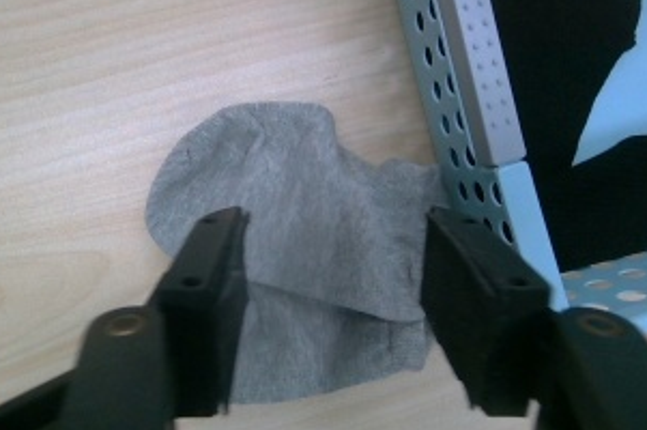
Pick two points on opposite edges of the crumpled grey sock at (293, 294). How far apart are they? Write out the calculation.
Actual size ≈ 13.3 cm
Opposite edges: (293, 102), (293, 398)
Size in pixels = 398 - 102 = 296 px
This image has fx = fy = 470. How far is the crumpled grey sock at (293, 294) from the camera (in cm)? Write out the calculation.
Depth = focal length × actual size / size in pixels = 470 × 13.3 / 296 = 21.1 cm
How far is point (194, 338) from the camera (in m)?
0.075
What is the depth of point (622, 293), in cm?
16.7
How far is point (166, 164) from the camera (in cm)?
20.7
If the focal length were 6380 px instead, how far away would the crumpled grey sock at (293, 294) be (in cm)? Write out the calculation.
Depth = focal length × actual size / size in pixels = 6380 × 13.3 / 296 = 286.7 cm
